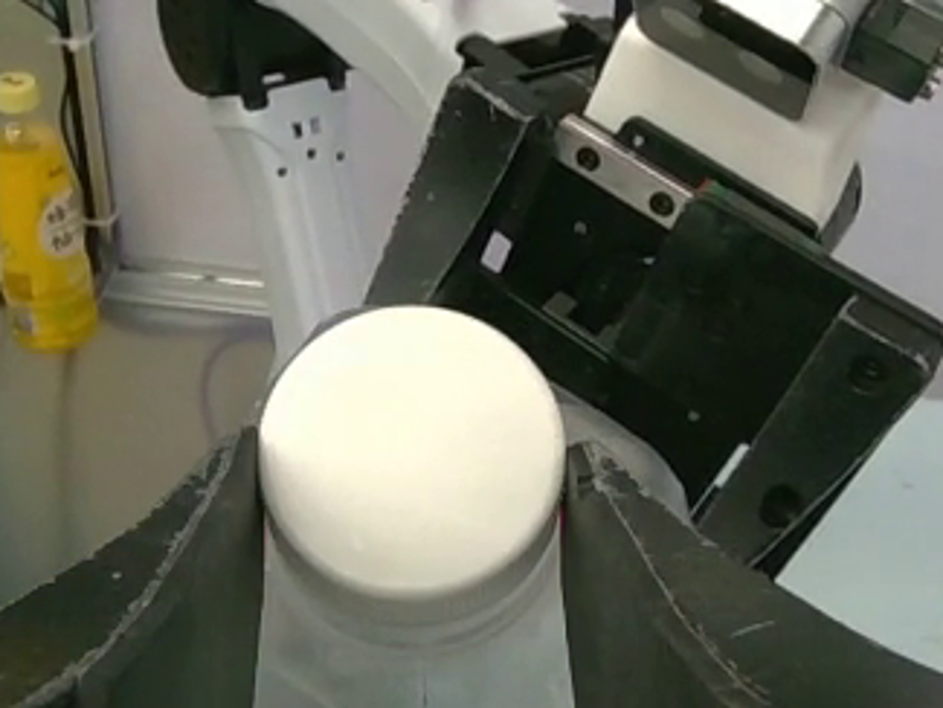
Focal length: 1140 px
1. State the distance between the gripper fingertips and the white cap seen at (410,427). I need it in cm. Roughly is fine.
1 cm
